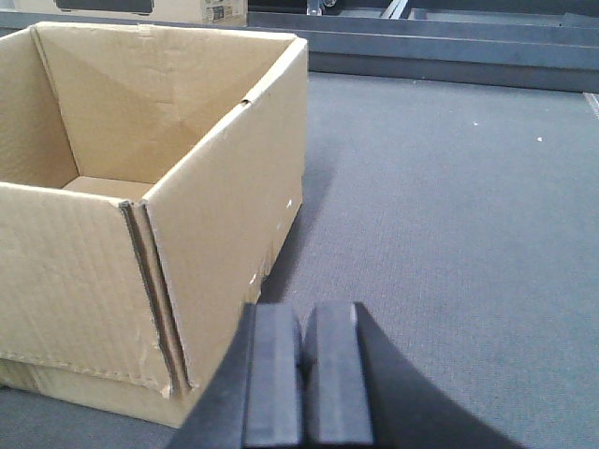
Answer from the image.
[request] Give me the depth of the point at (361, 134).
[reply] Roughly 73.3cm
[request] Which is closest to the camera between the point at (429, 294) and the point at (134, 222)?
[reply] The point at (134, 222)
[request] Which is further into the scene, the point at (127, 367) or the point at (299, 228)?
[reply] The point at (299, 228)
